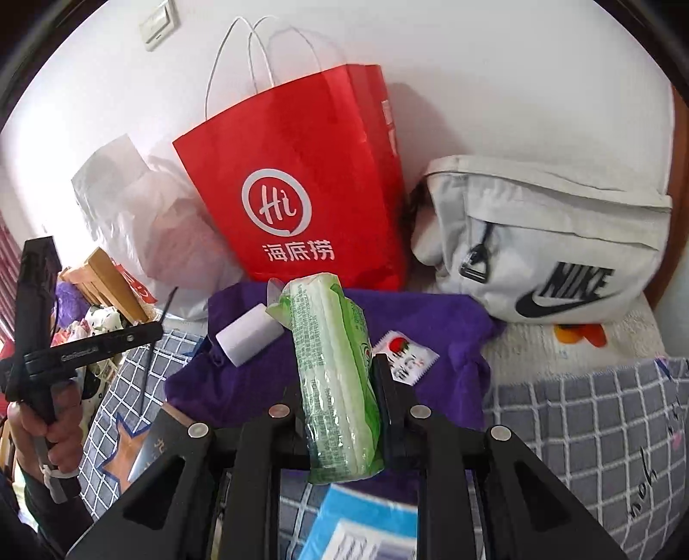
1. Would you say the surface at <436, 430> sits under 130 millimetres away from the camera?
Yep
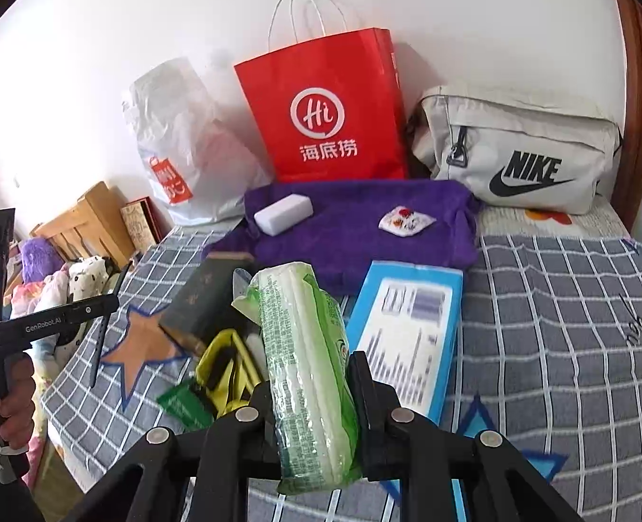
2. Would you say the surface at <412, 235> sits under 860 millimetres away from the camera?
Yep
